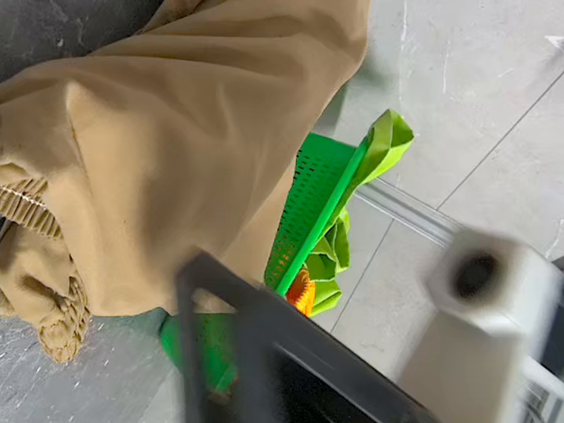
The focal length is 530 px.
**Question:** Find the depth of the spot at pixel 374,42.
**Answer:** About 68.5 cm

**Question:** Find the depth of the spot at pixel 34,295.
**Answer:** About 22.2 cm

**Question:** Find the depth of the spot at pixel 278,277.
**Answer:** About 60.6 cm

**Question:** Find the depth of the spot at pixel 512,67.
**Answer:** About 62.7 cm

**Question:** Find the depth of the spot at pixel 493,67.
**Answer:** About 63.8 cm

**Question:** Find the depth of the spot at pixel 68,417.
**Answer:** About 46.8 cm

